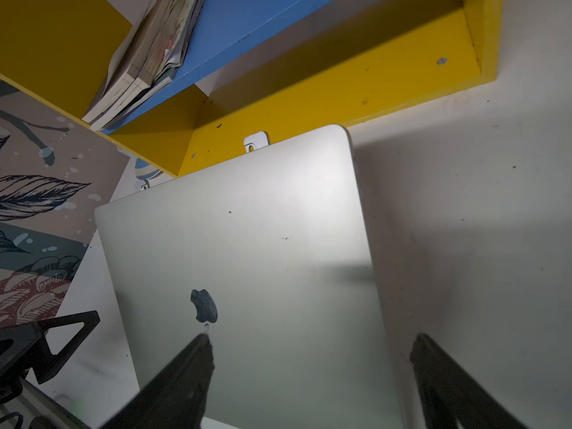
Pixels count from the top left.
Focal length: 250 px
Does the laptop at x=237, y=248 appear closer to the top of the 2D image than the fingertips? yes
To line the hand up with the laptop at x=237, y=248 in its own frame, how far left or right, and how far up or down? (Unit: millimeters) left: 57 millimeters / down: 23 millimeters
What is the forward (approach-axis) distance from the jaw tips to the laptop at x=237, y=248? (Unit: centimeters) 9.1 centimeters
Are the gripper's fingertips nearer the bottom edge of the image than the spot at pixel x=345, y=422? no
